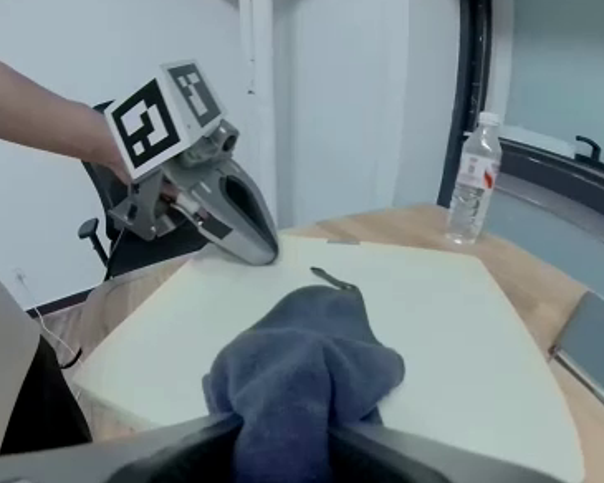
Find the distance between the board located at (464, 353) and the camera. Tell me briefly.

Around 14.1 centimeters.

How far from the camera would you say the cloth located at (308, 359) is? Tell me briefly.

10.1 centimeters, roughly.

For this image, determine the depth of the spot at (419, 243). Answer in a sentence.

I'd say 42.6 centimeters.

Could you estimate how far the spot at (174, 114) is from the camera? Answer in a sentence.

The depth is 16.0 centimeters.

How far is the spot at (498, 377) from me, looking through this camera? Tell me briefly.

12.6 centimeters from the camera.

